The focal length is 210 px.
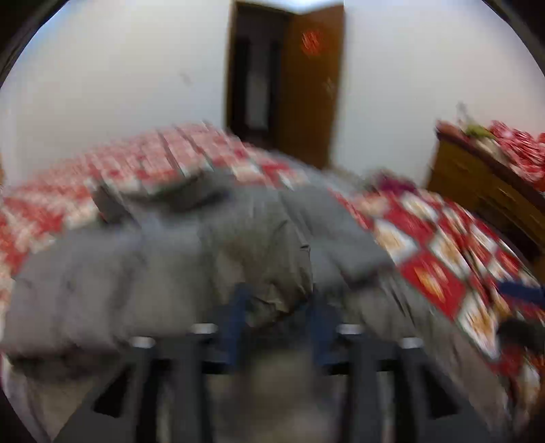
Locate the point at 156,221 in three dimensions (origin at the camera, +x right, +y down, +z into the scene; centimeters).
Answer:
(-15.4, -1.7, 24.3)

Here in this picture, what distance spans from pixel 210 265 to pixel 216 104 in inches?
87.34

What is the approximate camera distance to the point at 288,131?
234.8cm

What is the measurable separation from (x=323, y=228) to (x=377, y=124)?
174.4 centimetres

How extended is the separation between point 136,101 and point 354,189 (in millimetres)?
2210

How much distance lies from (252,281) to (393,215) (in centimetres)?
29.3

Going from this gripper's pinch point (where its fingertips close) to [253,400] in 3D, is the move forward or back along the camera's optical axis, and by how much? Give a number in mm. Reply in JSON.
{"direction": "back", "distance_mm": 24}

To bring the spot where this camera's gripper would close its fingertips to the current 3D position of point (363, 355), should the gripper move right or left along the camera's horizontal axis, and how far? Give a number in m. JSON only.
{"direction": "right", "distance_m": 0.031}

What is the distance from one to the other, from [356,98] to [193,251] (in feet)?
6.566

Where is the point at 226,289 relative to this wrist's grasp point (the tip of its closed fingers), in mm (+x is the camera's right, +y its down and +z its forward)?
(-36, 7, 23)

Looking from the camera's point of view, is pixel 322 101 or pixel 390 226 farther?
pixel 322 101

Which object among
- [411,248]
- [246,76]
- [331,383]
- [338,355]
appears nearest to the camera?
[338,355]

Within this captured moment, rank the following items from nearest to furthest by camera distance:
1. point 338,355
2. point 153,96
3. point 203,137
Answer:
point 338,355 → point 203,137 → point 153,96

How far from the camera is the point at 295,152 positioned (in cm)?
238.7

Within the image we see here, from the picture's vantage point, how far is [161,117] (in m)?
1.578

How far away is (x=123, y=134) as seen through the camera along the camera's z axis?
143.0 cm

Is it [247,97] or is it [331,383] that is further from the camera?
[247,97]

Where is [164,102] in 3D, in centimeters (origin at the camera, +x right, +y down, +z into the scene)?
(-104.5, -126.0, 150.1)

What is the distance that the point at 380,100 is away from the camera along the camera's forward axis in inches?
51.81

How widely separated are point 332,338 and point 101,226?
0.321m

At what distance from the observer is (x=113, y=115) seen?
1.265 meters

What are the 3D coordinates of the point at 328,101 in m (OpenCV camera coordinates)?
(0.532, -1.305, 1.705)

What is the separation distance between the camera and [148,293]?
0.147 metres

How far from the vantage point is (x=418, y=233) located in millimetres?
283

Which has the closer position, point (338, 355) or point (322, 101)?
point (338, 355)

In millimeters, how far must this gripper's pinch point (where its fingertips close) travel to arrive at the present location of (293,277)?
27

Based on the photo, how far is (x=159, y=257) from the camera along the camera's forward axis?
0.179m
